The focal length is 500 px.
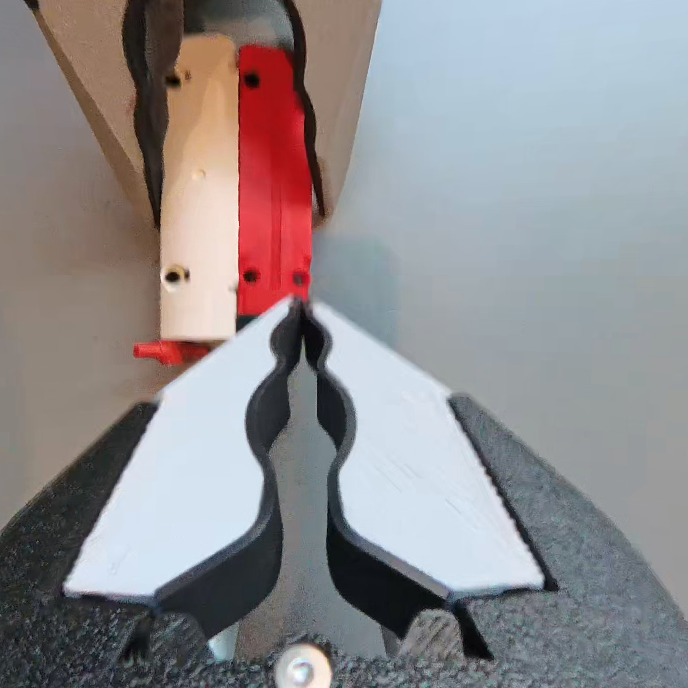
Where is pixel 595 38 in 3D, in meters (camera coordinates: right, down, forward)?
(0.088, -0.109, 0.189)

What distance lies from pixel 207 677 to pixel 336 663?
14 mm

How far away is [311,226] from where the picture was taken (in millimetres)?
166

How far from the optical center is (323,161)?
154 millimetres

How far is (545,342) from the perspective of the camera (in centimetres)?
17.3

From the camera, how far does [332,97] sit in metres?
0.144

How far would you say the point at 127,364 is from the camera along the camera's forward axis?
16.9 centimetres

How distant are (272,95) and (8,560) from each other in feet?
0.497

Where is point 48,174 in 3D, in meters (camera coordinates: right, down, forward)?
(-0.111, -0.063, 0.178)

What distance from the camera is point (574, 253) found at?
0.178 metres

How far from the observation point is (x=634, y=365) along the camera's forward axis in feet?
0.566

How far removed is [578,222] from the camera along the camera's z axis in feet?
0.588

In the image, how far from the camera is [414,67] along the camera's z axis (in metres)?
0.187

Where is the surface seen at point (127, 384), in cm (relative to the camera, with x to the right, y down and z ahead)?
(-7.7, 1.4, 16.8)
